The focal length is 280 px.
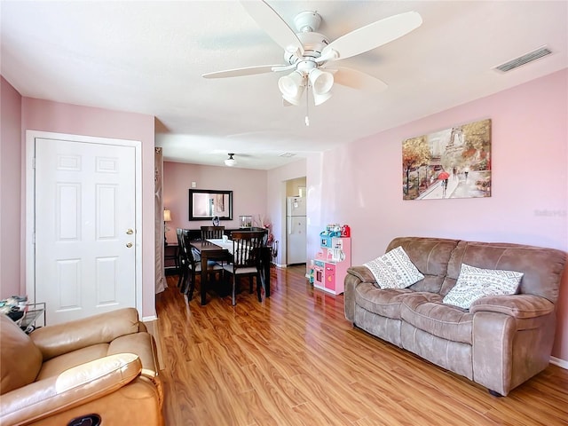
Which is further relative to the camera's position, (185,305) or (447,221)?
(185,305)

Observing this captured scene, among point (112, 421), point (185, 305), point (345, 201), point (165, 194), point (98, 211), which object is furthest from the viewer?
point (165, 194)

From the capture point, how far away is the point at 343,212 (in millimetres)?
4629

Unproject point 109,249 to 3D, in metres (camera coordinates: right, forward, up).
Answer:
(-1.94, 3.07, -0.41)

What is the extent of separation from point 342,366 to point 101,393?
1.79m

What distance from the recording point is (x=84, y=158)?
2.95 m

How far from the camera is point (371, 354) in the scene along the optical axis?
2.48 m

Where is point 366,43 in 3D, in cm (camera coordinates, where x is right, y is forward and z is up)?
(43, 142, 87)

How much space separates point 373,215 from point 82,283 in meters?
3.70

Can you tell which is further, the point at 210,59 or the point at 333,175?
the point at 333,175

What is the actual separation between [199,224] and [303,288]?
10.2 feet

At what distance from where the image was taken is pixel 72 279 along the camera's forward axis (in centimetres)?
292

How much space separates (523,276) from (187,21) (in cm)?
301

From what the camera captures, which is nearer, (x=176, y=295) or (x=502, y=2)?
(x=502, y=2)

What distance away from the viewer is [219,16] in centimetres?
158

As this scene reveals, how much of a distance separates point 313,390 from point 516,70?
9.71 feet

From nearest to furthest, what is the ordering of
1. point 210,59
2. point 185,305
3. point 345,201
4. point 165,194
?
point 210,59 < point 185,305 < point 345,201 < point 165,194

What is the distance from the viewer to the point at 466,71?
2238mm

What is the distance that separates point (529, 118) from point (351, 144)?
2316mm

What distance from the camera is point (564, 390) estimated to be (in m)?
1.96

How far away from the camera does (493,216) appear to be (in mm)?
2674

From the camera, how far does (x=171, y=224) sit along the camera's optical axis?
620 cm

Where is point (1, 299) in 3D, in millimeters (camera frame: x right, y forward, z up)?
(-2347, 2297, -719)
